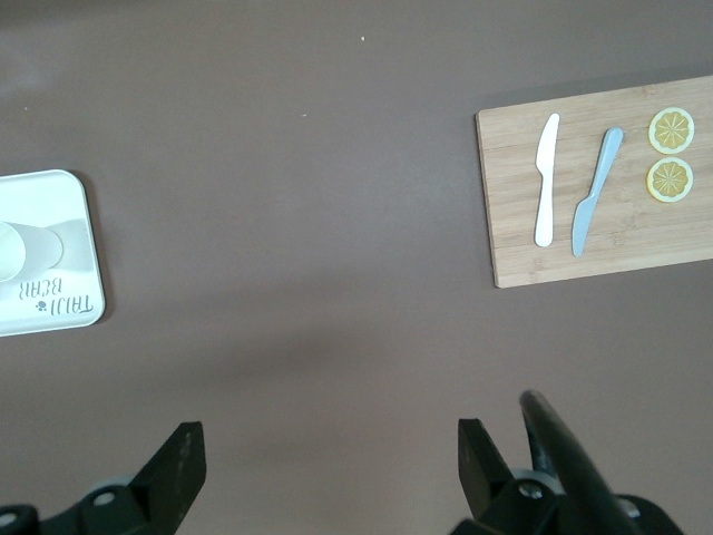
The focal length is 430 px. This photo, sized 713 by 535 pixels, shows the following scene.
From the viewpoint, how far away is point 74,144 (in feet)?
1.94

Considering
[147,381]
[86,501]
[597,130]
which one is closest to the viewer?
[86,501]

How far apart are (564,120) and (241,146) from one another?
43.1cm

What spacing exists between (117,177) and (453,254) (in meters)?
0.48

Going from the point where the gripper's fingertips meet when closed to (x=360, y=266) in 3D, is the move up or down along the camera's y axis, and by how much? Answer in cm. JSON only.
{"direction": "up", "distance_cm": 6.3}

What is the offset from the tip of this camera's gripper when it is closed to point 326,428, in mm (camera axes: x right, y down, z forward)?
(-36, 170, 458)

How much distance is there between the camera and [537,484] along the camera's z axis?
0.10 m

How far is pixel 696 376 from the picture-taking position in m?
0.60

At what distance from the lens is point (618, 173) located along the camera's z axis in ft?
1.85

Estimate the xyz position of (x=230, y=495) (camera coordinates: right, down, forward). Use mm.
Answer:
(-192, 336, 635)

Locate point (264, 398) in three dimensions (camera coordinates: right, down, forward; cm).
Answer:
(-13.6, 18.6, 62.0)

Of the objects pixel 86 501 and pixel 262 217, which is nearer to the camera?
pixel 86 501

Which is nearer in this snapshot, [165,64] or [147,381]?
[165,64]

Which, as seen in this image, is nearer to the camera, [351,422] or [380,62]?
[380,62]

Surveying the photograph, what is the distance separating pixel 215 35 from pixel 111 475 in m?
0.65

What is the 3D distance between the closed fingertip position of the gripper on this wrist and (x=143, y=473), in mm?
68

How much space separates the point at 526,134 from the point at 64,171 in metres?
0.63

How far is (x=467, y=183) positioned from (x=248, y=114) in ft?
1.02

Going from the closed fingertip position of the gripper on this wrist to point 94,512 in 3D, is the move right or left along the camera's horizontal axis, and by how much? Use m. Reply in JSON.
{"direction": "left", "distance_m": 0.050}

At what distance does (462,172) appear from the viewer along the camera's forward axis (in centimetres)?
58.3

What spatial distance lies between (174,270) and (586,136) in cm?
58.7

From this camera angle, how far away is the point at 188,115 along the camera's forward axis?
584mm

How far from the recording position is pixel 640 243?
1.880 feet

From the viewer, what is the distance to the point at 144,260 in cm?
60.5

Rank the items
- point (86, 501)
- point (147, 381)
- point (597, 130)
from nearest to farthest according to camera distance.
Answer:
point (86, 501) < point (597, 130) < point (147, 381)

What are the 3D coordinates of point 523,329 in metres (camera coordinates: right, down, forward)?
(0.229, 0.084, 0.601)

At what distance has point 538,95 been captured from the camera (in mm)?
570
